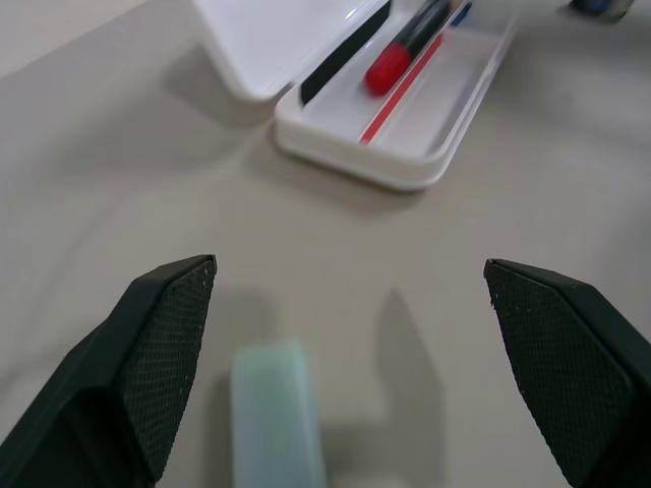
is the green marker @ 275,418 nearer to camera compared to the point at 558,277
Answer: no
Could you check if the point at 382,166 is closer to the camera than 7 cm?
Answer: no
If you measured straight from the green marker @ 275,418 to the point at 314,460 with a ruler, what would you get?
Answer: Roughly 15 mm.
